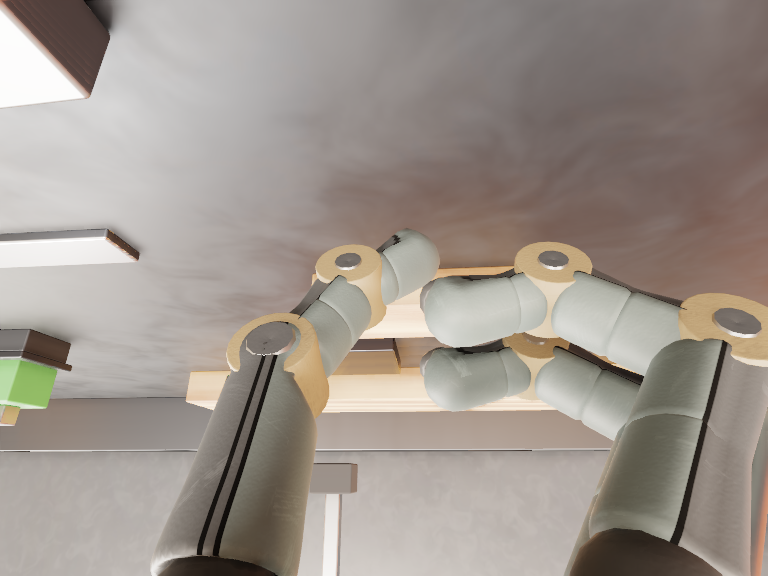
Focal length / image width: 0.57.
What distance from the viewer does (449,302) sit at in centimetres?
7.8

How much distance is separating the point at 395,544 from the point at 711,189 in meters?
0.735

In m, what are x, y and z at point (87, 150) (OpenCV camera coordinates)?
(-0.141, -0.065, 0.212)

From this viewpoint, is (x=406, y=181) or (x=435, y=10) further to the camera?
(x=406, y=181)

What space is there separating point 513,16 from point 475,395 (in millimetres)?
130

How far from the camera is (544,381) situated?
90 mm

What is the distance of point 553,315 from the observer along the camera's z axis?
0.263 feet

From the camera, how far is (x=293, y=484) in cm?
6.6

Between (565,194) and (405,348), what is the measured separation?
33.0 cm

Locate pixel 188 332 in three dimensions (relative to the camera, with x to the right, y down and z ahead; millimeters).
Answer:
(-212, 48, 482)

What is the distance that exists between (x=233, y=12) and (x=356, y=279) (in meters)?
0.112

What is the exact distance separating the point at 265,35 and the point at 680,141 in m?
0.186

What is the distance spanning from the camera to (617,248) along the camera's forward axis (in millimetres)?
301

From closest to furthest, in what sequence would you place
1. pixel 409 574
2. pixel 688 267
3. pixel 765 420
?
pixel 765 420, pixel 688 267, pixel 409 574

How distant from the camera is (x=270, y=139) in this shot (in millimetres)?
204

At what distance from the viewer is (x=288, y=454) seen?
6.8 centimetres

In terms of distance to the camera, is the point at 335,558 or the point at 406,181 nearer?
the point at 406,181

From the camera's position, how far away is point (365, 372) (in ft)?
1.880

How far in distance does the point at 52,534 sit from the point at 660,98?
110.4 centimetres

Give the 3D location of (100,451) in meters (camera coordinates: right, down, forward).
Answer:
(-0.556, 0.321, 0.873)

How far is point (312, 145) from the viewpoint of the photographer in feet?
0.683

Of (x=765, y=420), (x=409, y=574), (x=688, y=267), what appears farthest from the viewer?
(x=409, y=574)
